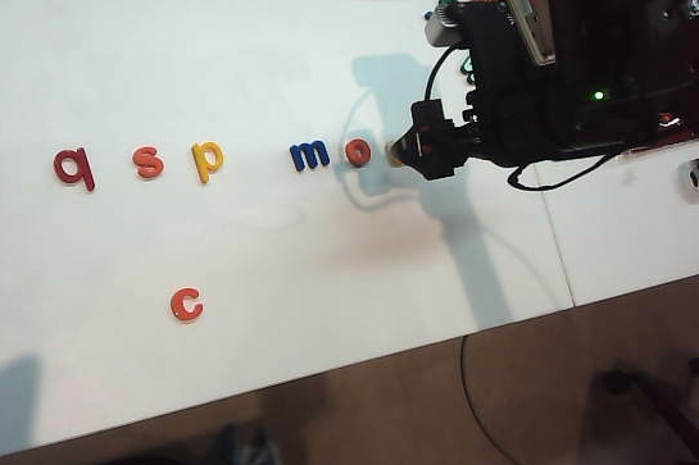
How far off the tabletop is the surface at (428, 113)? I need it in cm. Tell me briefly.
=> It's 11.3 centimetres up.
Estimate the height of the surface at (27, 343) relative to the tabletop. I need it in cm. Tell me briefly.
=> It's 0.0 centimetres up.
